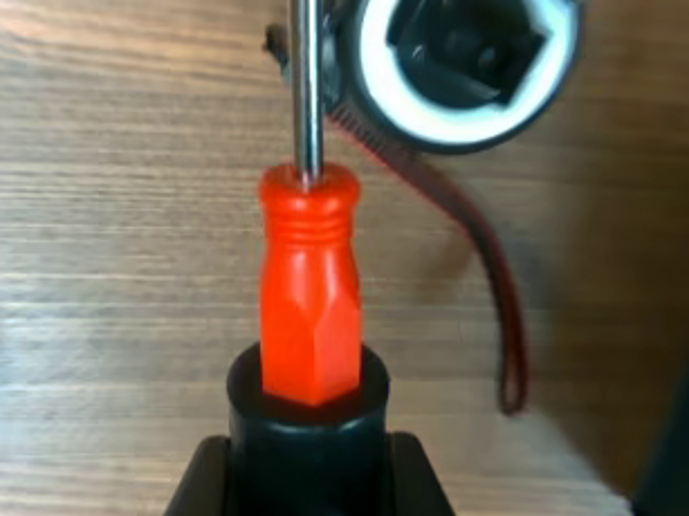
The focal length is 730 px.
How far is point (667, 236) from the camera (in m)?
0.21
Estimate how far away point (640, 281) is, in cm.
21.4
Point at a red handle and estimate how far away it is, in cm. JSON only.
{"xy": [310, 315], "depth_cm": 7.6}
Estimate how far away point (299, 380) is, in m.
0.08
